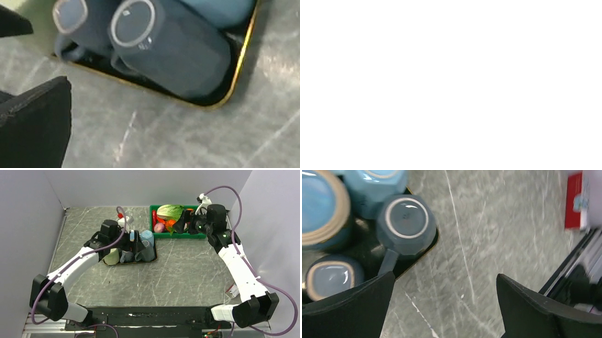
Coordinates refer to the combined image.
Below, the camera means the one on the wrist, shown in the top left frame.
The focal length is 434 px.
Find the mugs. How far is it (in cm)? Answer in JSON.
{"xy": [180, 49], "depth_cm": 39.0}
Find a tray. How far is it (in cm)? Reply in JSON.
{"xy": [254, 19], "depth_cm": 44.2}
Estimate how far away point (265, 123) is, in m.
0.44
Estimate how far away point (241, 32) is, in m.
0.47
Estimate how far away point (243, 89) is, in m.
0.46
